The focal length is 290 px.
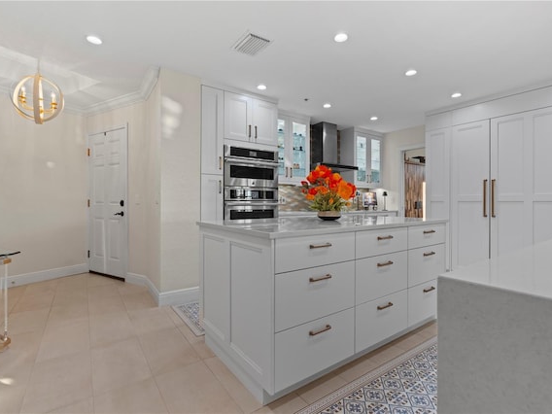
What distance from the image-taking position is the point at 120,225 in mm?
4038

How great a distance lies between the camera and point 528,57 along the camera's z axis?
112 inches

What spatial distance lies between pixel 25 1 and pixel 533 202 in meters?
5.31

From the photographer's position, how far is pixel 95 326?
2519 millimetres

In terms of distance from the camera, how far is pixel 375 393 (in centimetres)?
159

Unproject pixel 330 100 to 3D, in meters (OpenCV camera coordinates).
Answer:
(0.80, -1.54, 4.16)

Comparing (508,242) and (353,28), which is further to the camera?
(508,242)

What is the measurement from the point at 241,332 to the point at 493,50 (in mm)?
3330

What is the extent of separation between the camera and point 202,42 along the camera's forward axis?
2.64m

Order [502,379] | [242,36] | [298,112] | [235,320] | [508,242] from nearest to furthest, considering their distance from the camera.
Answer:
[502,379] < [235,320] < [242,36] < [508,242] < [298,112]

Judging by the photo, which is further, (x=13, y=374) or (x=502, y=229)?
(x=502, y=229)

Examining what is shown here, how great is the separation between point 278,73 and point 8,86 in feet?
10.6

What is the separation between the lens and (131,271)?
3.88m

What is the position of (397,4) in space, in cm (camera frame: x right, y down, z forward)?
(89, -147, 208)

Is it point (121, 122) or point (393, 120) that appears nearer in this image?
point (121, 122)

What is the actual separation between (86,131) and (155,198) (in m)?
2.11

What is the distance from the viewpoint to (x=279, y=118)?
4.60m

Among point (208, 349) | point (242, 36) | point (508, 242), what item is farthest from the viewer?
point (508, 242)

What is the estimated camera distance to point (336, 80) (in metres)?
3.44

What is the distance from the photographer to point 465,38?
8.21 ft

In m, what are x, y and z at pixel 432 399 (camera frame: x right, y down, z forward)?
(0.84, 1.03, 1.52)

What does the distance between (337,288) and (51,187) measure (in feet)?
14.0

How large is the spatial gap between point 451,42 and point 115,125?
4133 millimetres
